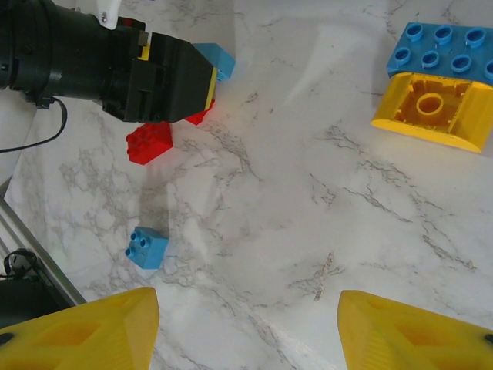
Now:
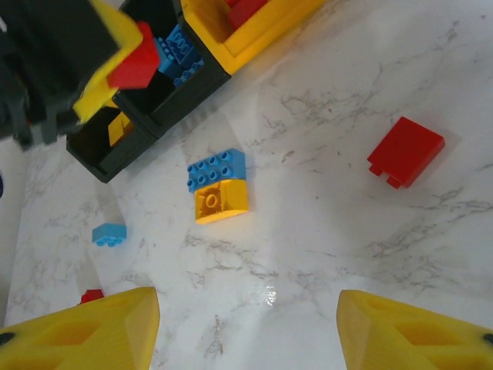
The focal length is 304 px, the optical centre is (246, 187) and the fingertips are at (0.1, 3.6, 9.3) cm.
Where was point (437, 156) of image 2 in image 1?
out of view
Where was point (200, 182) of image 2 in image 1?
[425, 63]
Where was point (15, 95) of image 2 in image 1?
out of view
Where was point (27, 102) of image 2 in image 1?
out of view
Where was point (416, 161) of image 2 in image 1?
out of view
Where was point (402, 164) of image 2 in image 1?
out of view
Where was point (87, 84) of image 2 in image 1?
out of view
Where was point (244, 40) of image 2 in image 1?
out of view
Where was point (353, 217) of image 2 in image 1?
out of view
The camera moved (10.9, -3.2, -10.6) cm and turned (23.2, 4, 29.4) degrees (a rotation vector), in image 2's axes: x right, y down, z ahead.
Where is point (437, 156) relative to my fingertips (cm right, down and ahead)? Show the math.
Same point in image 1: out of view, so can't triangulate
Depth: about 20.6 cm
Right of the camera: about 13.1 cm
Down from the camera: about -2.2 cm
From the fingertips = (right, down, depth) - fingertips = (13.1, -2.2, 20.6) - (0.1, 3.6, 9.3) = (13.0, -5.8, 11.3) cm
If I closed now, would that point be between the fingertips? no
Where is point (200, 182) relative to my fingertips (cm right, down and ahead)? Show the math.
Same point in image 1: (425, 63)
Lens distortion: small
Without the rotation = (425, 63) rotated by (-23.2, -4, -29.4) degrees = (337, 134)
Shift in x = 337 - 200 = 137 px
Pixels from centre = 337 - 246 = 91 px
Depth = (focal length * move right - pixels from centre * move ahead) / shift = (304 * 10.9 - 91 * (-10.6)) / 137 = (3313.6 - (-964.6)) / 137 = 4278.2 / 137 = 31.2 cm
Right of the camera = (x - centre x) * depth / focal length = (200 - 246) * 31.2 / 304 = -4.7 cm
Down from the camera = (y - centre y) * depth / focal length = (182 - 187) * 31.2 / 304 = -0.5 cm
From the fingertips = (right, down, depth) - fingertips = (-4.7, -0.5, 31.2) - (0.1, 3.6, 9.3) = (-4.8, -4.1, 21.9) cm
If I closed now, would that point be between the fingertips? no
